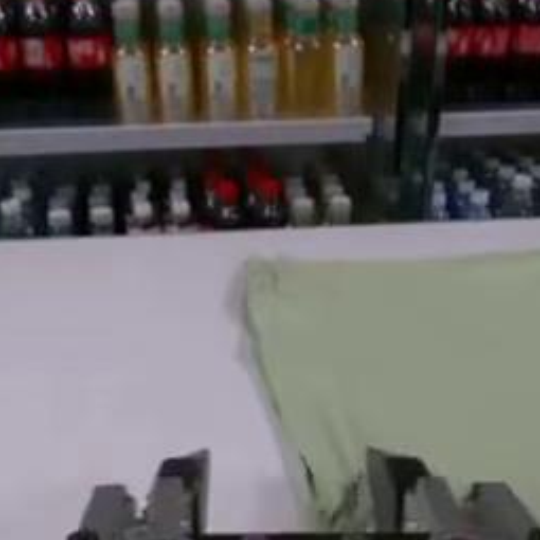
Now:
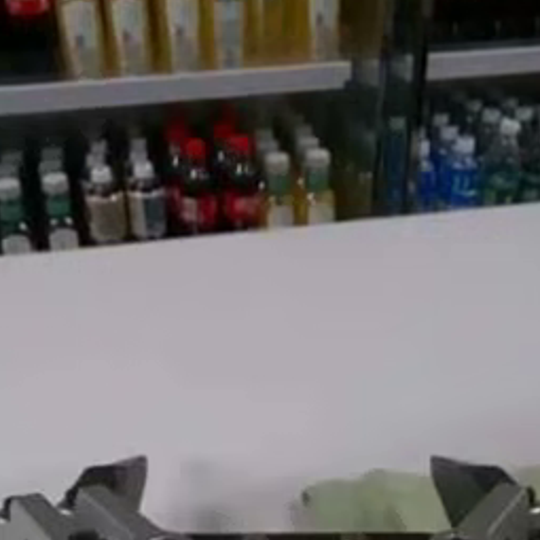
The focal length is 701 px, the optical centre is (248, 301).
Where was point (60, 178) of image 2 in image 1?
[106, 211]
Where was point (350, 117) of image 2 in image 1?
[374, 170]
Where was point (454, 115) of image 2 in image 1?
[472, 171]
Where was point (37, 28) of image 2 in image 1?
[95, 79]
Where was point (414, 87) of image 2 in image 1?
[427, 143]
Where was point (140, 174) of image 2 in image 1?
[177, 211]
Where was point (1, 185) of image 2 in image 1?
[54, 214]
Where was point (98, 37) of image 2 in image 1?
[147, 88]
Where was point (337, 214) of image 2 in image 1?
hidden
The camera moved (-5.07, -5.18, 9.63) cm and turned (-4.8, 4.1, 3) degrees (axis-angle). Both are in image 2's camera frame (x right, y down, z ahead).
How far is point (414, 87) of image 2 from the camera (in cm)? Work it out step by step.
Match in image 1: (427, 143)
Lens distortion: small
Corrected for the turn = (427, 143) rotated by (4.8, -4.1, -3) degrees = (368, 75)
Parallax in x = 368 - 414 = -46 px
Pixels from centre = 368 - 248 = 120 px
Depth = (focal length × move right - pixels from centre × move ahead) / parallax = (701 × (-5.07) - 120 × 9.63) / (-46) = (-3554.07 - 1155.6) / (-46) = -4709.67 / (-46) = 102.4 cm
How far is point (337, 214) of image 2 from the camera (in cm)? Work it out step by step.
Match in image 1: hidden, so can't triangulate
Depth ≈ 123.2 cm
